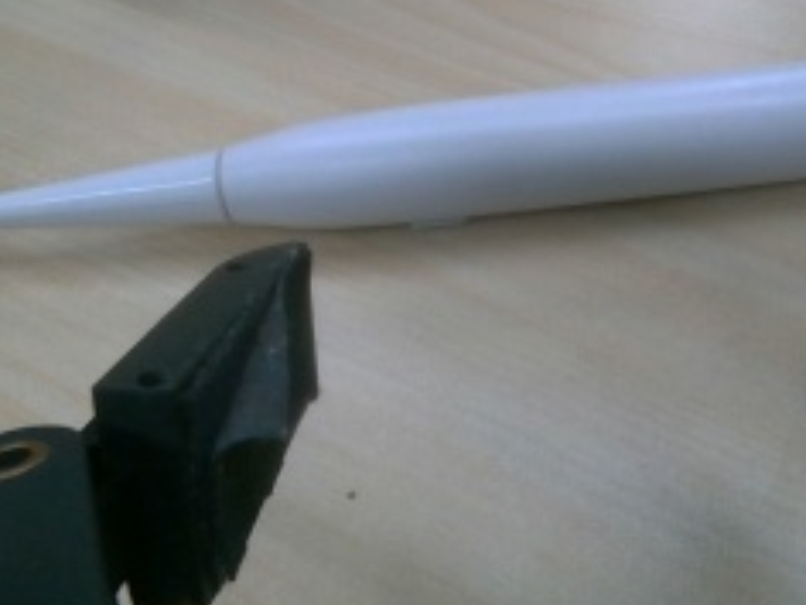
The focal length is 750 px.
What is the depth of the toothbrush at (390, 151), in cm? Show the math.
Physical size ≈ 2.4 cm
Endpoints: (385, 109), (399, 224)
Apparent size = √((399 − 385)² + (224 − 109)²) = 116 px
Depth = focal length × physical size ÷ apparent size = 750 × 2.4 ÷ 116 = 15.5 cm
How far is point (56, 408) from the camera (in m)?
0.140
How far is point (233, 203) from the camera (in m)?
0.154
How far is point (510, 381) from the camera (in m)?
0.141
